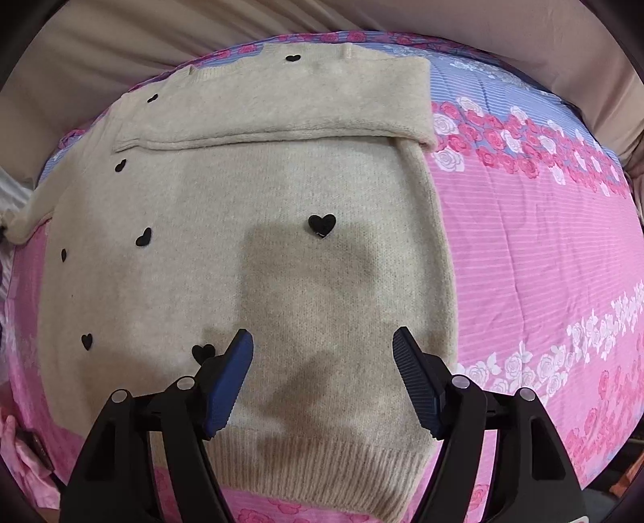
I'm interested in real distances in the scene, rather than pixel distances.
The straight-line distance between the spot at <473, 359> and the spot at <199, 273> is 21.6 cm.
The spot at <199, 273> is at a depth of 17.1 cm.
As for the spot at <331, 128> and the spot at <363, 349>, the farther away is the spot at <331, 128>.
